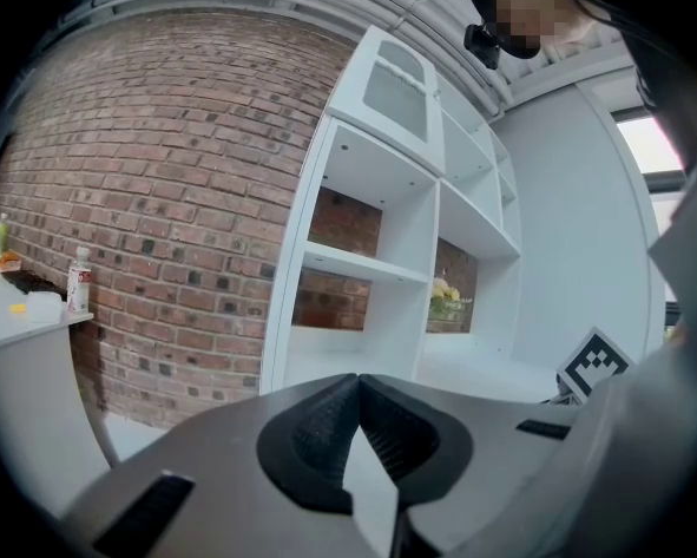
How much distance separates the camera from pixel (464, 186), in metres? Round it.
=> 0.69 m
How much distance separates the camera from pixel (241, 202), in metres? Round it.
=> 0.46 m
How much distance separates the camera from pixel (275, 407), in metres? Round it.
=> 0.06 m
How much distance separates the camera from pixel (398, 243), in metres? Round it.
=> 0.45 m
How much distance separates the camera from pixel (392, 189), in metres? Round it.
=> 0.44 m
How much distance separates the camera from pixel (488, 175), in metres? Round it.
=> 0.58 m
